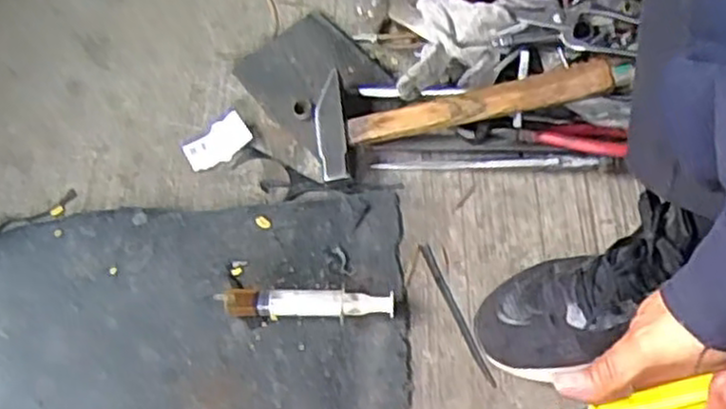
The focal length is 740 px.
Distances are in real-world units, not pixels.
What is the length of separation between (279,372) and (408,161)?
0.715 ft

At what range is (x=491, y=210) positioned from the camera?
2.127 ft

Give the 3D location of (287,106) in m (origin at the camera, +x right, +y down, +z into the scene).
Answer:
(-0.071, -0.092, 0.696)

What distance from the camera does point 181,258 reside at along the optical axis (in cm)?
62.2

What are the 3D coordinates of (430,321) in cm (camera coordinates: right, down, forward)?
(5.5, 9.5, 60.0)

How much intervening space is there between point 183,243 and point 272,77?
18.7cm

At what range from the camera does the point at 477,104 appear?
2.071 feet

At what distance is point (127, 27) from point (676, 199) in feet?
1.73

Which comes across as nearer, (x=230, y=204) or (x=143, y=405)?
(x=143, y=405)

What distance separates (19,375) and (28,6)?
0.38 m

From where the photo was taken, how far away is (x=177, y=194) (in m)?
0.66

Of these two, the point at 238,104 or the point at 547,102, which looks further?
the point at 238,104

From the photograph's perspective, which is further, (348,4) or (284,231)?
(348,4)

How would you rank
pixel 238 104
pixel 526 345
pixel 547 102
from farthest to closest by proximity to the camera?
1. pixel 238 104
2. pixel 547 102
3. pixel 526 345

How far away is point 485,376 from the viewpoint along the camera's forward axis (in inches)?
22.72

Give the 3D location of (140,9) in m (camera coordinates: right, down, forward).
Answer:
(-0.223, -0.196, 0.746)

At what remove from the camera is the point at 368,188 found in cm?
65.9

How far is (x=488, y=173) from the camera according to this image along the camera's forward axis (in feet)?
2.16

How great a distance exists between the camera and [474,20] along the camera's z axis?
2.166 feet

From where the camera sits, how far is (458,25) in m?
0.66

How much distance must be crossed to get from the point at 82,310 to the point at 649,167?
44.7 centimetres

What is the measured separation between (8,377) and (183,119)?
267mm

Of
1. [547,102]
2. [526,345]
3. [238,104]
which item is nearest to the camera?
[526,345]
